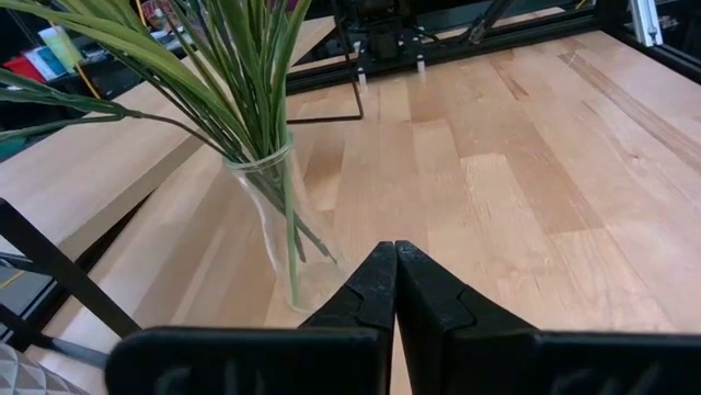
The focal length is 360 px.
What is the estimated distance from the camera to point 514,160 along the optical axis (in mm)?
376

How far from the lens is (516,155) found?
0.383 meters

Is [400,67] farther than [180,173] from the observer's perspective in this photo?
Yes

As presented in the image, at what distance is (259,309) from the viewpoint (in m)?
0.303

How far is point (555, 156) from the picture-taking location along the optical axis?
36.7 cm

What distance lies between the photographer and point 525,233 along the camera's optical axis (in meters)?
0.299

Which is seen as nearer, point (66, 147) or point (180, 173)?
point (66, 147)

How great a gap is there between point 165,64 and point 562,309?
0.277 m

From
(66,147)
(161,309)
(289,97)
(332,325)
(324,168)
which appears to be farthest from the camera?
(289,97)

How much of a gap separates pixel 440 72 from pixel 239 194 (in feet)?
1.280

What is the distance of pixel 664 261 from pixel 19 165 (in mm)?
504

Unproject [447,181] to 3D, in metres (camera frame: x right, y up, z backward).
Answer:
(0.100, 0.021, -0.377)

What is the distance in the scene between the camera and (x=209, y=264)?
0.361m

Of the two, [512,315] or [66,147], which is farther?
[66,147]

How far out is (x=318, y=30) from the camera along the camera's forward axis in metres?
0.412

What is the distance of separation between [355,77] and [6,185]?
0.520m

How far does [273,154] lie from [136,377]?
0.597ft

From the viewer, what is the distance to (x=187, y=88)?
0.540 ft

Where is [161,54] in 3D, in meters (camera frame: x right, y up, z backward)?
(-0.084, 0.064, -0.154)

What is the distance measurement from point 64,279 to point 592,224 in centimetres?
36.2

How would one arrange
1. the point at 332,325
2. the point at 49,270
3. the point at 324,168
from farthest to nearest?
the point at 324,168 > the point at 49,270 > the point at 332,325

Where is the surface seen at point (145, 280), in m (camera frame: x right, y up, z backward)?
(-0.217, -0.082, -0.367)

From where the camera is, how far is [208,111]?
0.179 m
